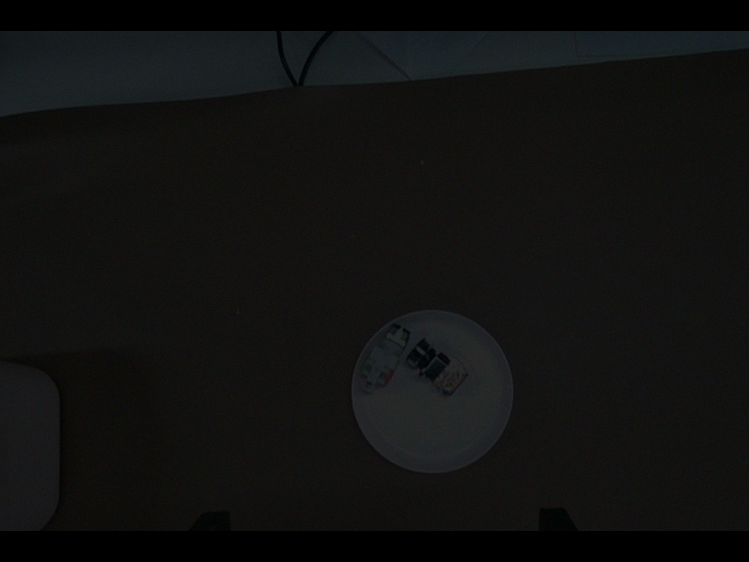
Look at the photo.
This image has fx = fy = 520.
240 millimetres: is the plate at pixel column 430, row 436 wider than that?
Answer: no
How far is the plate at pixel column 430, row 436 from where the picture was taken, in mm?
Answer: 602 millimetres
